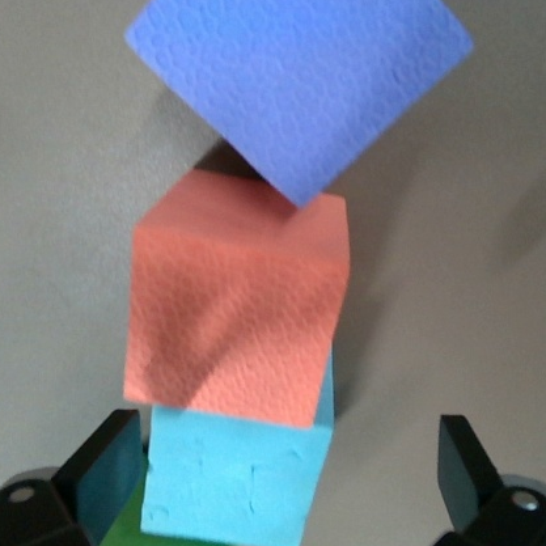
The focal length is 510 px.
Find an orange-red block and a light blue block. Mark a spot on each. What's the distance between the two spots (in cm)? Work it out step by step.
Orange-red block: pixel (238, 309), depth ~ 14.3 cm
Light blue block: pixel (238, 486), depth ~ 17.4 cm
Gap across the image ~ 6.5 cm
Depth gap = 17.4 - 14.3 = 3.1 cm
Straight-line distance = sqrt(gap across the image**2 + depth gap**2) = sqrt(6.5**2 + 3.1**2) = 7.2 cm
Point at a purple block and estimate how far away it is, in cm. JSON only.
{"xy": [297, 49], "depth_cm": 11.8}
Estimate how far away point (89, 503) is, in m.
0.119
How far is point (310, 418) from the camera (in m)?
0.158
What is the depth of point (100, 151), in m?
0.187
